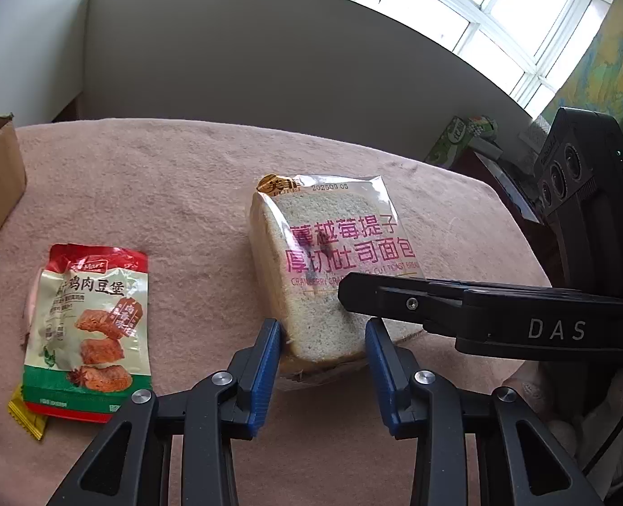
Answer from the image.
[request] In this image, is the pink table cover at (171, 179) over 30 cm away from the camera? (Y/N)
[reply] N.
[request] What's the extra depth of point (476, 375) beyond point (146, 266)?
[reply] From the camera, point (476, 375) is more distant than point (146, 266) by 2.3 cm.
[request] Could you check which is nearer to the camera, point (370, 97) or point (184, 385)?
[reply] When point (370, 97) and point (184, 385) are compared by distance to the camera, the closer is point (184, 385).
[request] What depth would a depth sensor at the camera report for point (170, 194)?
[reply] The z-distance from the camera to point (170, 194) is 17.8 cm.
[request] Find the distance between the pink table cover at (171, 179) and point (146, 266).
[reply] Between the pink table cover at (171, 179) and point (146, 266), the distance is 7.9 cm.
